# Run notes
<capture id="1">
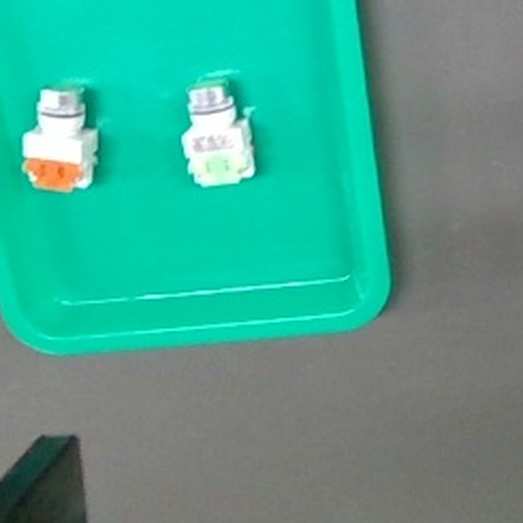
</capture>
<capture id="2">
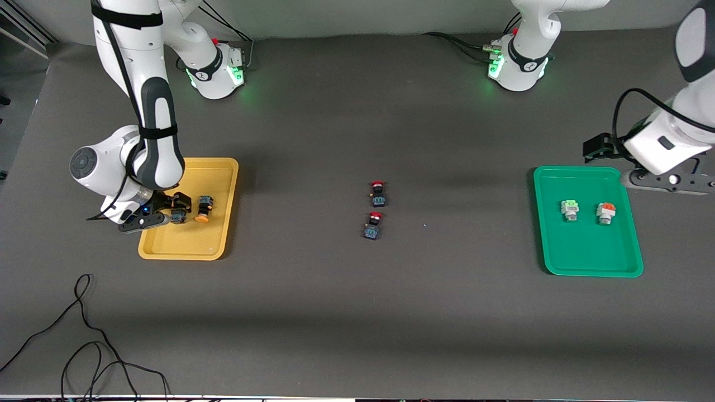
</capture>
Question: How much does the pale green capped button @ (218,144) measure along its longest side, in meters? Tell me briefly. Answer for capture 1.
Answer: Approximately 0.063 metres.

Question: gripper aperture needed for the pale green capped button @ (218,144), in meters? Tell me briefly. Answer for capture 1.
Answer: Around 0.043 metres across.

